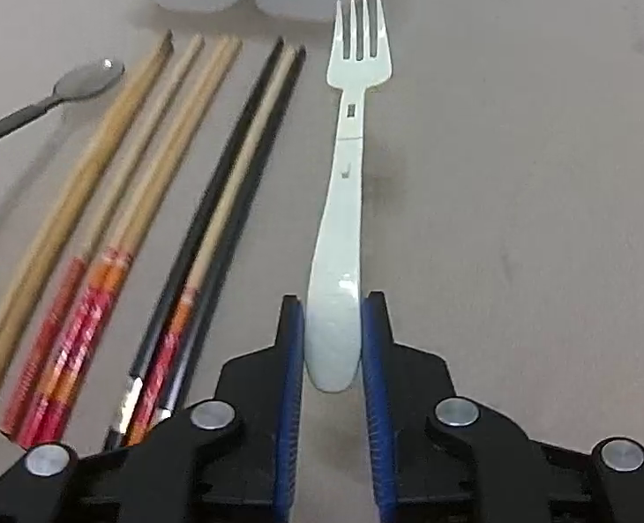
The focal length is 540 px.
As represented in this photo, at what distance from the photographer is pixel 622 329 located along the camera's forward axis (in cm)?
17.1

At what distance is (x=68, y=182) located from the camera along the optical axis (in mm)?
234

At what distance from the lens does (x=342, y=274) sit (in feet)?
0.413

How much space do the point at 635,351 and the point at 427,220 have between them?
3.72 inches

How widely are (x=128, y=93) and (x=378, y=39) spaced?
0.479 feet

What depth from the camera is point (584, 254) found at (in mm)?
190

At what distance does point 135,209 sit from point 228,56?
0.356ft

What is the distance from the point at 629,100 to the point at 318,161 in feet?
0.522

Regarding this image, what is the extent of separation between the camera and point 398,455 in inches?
3.01

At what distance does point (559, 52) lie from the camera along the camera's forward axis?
0.836 ft

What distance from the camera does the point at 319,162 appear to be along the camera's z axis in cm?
23.1

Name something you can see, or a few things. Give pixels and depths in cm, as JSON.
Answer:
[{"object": "pale white plastic fork", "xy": [348, 153], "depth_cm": 15.3}]

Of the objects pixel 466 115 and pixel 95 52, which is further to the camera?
pixel 95 52

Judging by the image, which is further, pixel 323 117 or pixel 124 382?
pixel 323 117

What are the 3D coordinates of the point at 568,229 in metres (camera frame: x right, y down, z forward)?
(0.096, -0.010, 0.197)

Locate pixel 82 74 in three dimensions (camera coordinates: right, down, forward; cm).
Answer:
(-14.6, -10.8, 29.0)

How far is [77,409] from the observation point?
0.178 meters

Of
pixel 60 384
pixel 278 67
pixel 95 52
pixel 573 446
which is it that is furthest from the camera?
pixel 95 52
